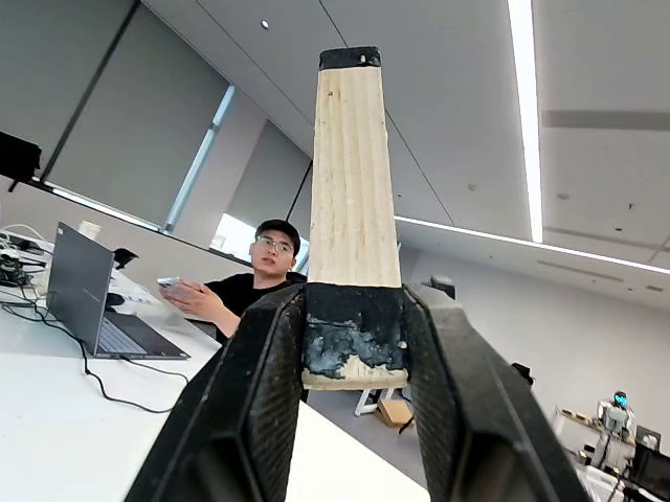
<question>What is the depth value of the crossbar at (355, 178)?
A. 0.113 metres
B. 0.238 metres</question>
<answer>A. 0.113 metres</answer>
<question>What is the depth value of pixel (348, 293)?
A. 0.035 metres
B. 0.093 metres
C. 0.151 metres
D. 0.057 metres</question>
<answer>B. 0.093 metres</answer>
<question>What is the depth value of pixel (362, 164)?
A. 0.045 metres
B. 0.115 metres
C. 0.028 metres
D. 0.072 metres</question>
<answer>B. 0.115 metres</answer>
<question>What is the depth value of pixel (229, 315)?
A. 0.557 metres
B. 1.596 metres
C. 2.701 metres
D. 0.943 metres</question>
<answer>D. 0.943 metres</answer>
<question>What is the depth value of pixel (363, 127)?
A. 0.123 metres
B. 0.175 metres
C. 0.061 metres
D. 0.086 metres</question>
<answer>A. 0.123 metres</answer>
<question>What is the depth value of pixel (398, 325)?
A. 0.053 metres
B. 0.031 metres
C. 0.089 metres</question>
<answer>C. 0.089 metres</answer>
